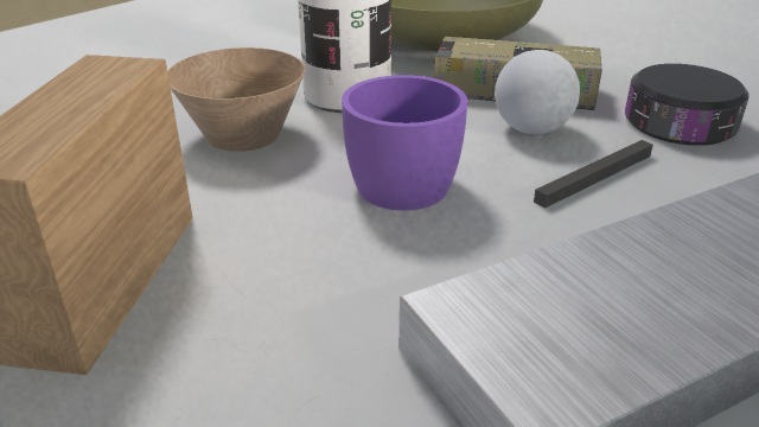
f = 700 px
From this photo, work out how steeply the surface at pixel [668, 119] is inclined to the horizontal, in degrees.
90
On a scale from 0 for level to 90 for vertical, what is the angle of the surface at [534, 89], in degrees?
64
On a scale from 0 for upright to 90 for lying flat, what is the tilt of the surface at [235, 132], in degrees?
24
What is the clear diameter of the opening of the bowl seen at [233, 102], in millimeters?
98
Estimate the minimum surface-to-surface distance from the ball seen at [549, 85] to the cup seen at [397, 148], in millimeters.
64
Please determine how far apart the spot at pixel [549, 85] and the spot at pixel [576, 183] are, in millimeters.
80
